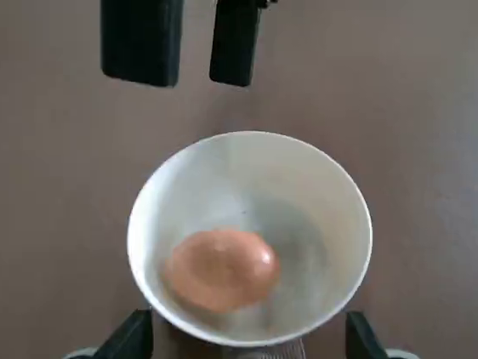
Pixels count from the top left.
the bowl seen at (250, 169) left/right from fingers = 0.003 m left.
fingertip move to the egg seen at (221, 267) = 0.015 m left, 0.020 m up and 0.010 m forward.
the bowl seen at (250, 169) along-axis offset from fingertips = 0.040 m.
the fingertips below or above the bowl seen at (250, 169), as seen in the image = Below.
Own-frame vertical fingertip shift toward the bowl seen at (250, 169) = Up.
